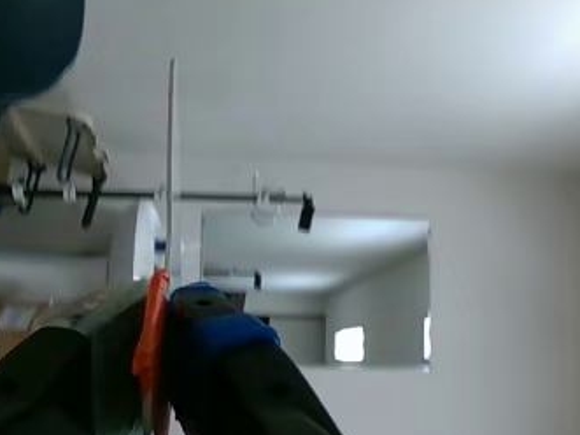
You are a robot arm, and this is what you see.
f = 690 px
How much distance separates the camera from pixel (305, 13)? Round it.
About 165 cm

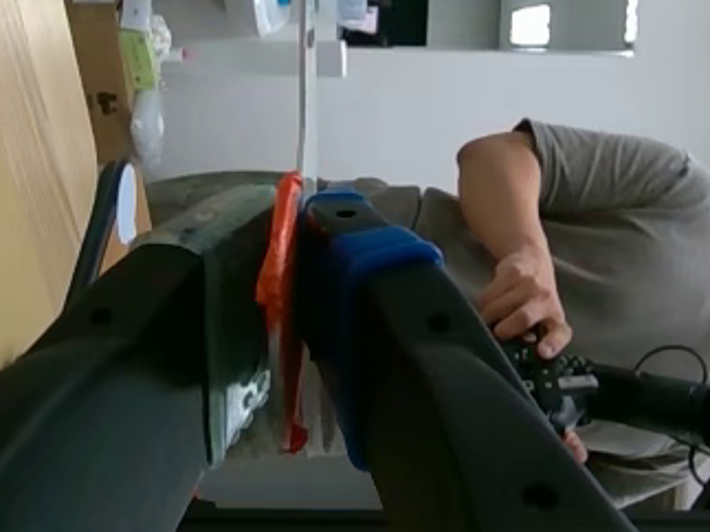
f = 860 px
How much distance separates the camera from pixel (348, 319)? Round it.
About 10 cm

